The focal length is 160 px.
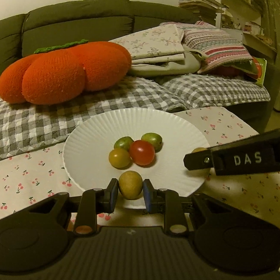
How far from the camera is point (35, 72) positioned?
0.226m

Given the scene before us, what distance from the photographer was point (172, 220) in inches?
2.67

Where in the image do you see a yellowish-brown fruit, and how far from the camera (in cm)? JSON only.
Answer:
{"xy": [130, 184], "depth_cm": 14.4}

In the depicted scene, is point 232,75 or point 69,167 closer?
point 69,167

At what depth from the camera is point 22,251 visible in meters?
0.035

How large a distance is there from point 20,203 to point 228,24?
1.864 meters

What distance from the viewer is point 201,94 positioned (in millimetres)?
403

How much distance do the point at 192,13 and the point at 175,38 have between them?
65.8cm

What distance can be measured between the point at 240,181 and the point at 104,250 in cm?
24.5

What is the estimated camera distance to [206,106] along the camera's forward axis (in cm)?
38.2

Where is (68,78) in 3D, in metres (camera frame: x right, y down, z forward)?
(-0.127, -0.111, 0.252)

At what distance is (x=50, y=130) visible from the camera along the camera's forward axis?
26.5cm

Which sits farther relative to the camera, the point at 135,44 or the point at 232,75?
the point at 232,75

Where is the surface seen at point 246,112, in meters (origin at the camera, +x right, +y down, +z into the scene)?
(0.441, -0.115, 0.550)

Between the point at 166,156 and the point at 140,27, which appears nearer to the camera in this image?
the point at 166,156

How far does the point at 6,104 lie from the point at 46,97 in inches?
6.66

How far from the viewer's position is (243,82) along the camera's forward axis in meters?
0.552

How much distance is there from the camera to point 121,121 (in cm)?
29.6
